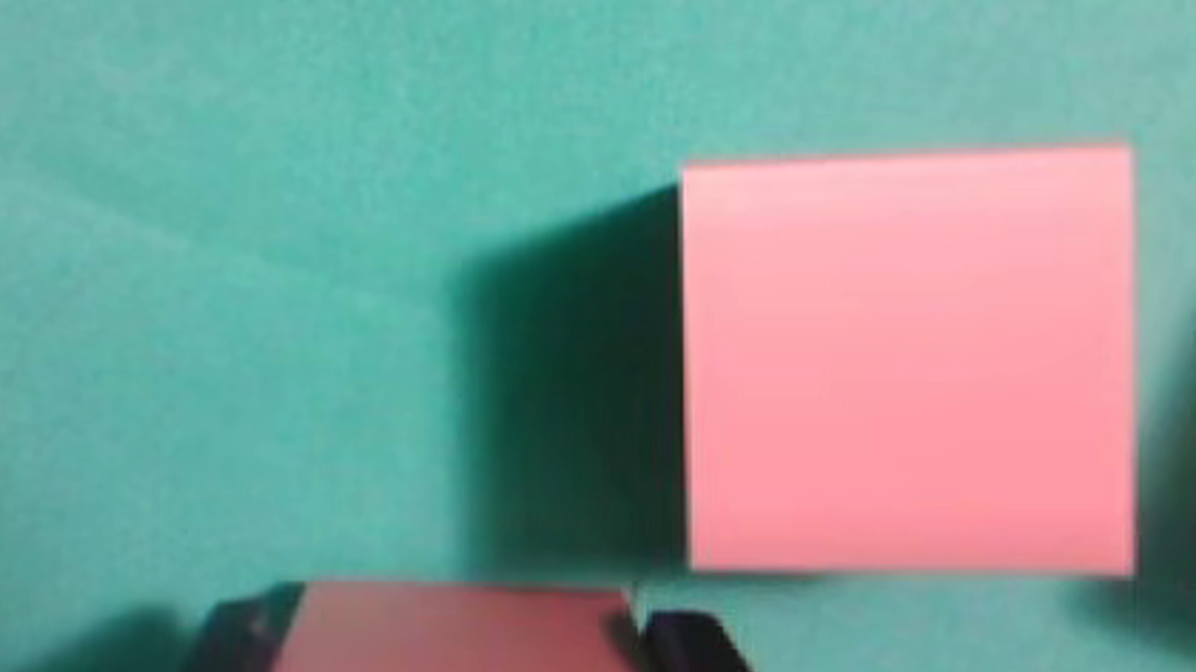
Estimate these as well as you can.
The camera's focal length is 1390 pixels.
For this image, determine the depth of the neighbour cube.
9.9 cm.
Not the length, the width: how wide is the neighbour cube?
3.1 cm.
